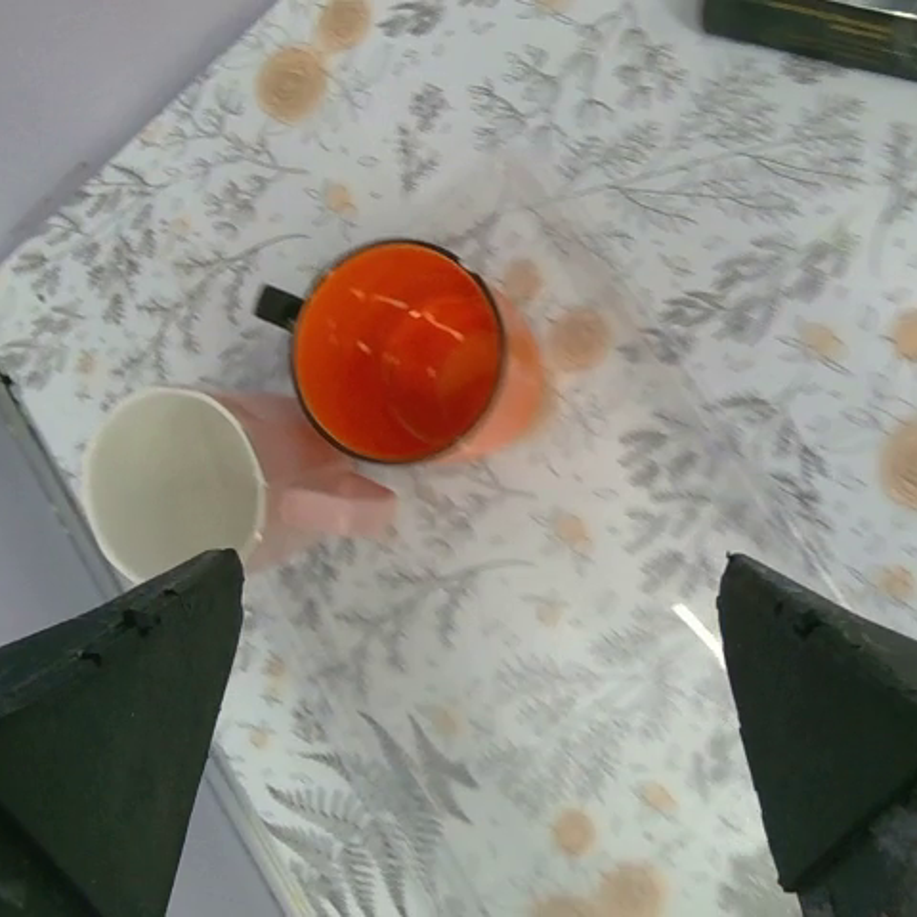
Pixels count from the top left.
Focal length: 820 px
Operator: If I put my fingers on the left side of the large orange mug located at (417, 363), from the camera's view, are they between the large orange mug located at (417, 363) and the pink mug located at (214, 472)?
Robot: yes
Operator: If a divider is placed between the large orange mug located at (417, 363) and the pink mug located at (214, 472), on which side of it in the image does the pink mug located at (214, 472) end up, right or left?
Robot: left
